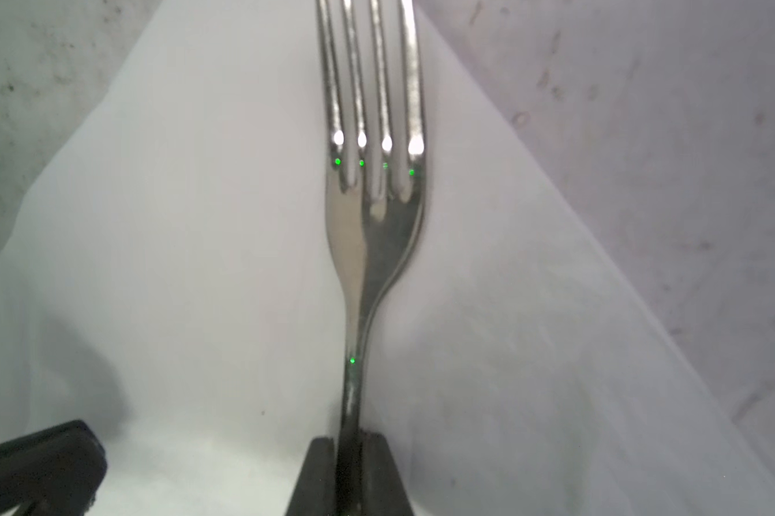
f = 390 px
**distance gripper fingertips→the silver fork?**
Around 64 millimeters.

